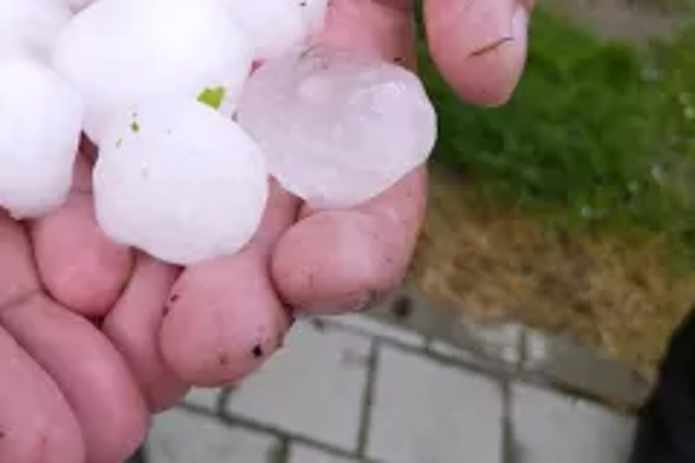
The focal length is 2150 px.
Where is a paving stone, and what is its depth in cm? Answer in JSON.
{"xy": [311, 386], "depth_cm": 131.5}
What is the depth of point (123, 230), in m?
0.854
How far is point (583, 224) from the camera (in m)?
1.442
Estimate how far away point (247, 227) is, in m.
0.852
